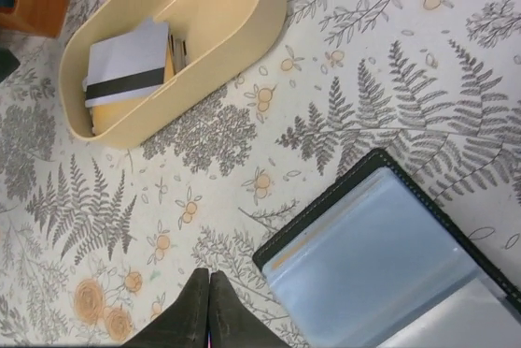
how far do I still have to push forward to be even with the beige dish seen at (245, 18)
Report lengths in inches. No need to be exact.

7 inches

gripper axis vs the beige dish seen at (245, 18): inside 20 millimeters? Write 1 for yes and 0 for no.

0

